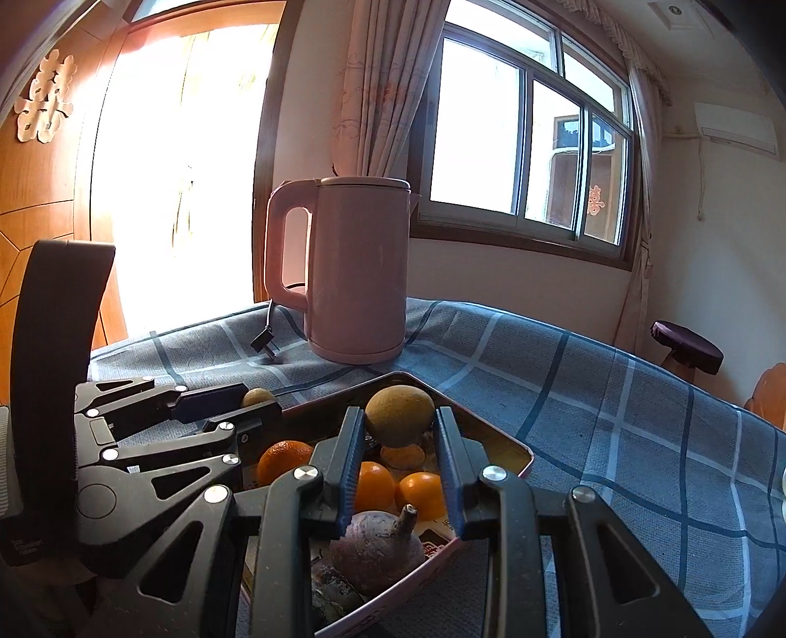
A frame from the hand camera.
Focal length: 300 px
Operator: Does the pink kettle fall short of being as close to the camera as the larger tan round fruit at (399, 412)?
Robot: Yes
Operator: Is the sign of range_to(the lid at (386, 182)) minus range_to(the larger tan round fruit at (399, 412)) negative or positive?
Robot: Positive
